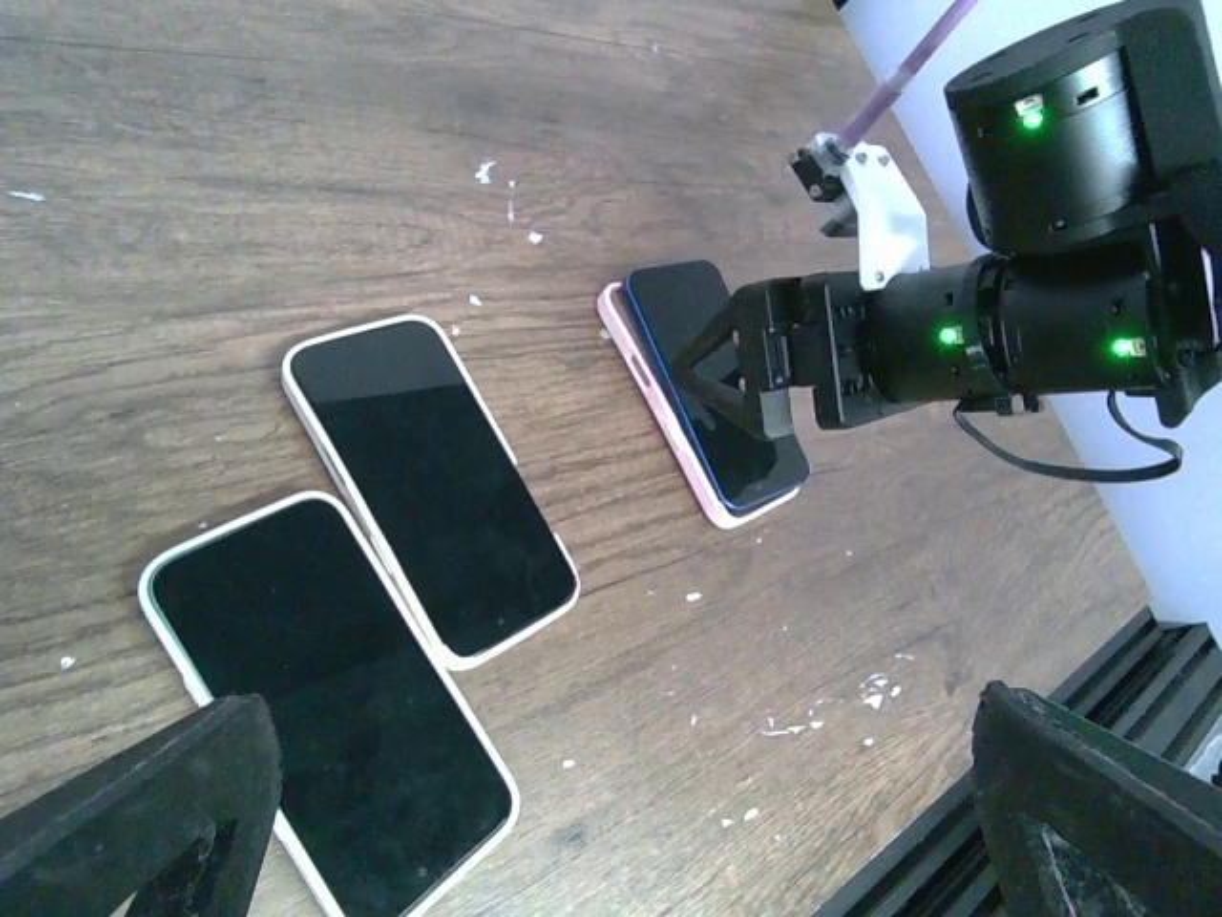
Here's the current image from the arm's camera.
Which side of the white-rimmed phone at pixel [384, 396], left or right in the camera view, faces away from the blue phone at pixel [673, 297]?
left
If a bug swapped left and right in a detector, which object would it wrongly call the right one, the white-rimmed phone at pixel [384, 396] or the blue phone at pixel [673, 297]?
the white-rimmed phone
